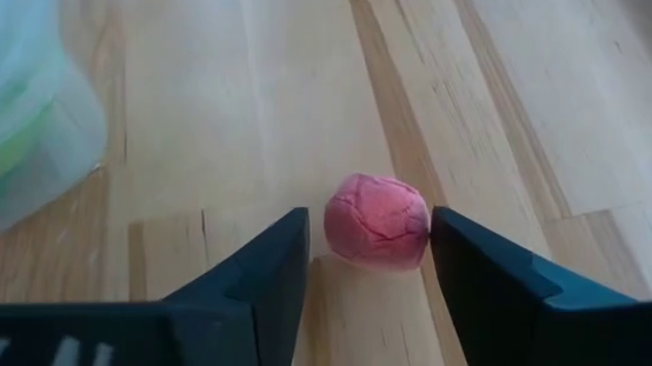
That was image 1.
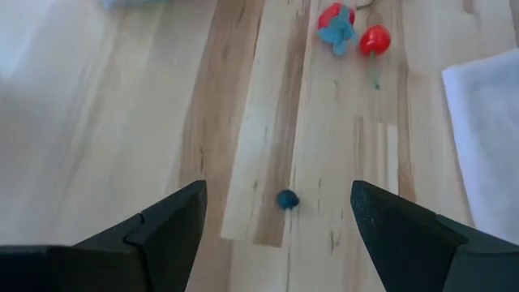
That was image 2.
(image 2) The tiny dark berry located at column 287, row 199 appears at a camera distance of 7.4 in.
